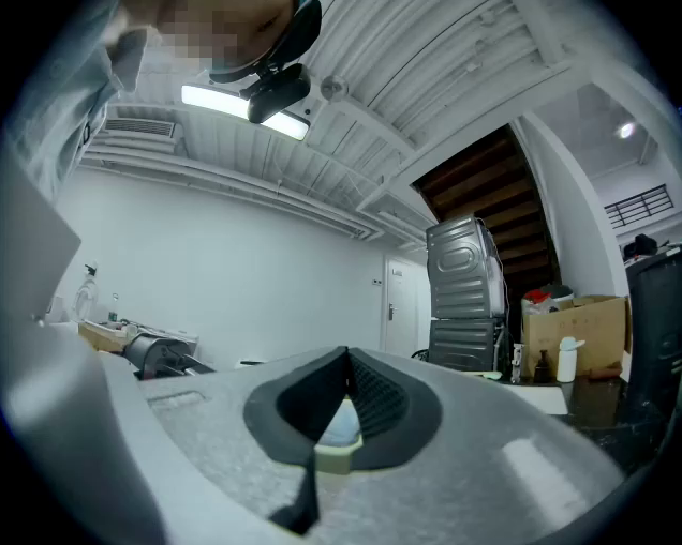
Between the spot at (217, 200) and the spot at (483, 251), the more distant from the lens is the spot at (217, 200).
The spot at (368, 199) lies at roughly 2.0 metres from the camera.
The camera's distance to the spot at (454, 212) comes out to 1.8 metres.
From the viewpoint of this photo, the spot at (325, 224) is 2.6 metres away.
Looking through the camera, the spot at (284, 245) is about 2.3 metres away.
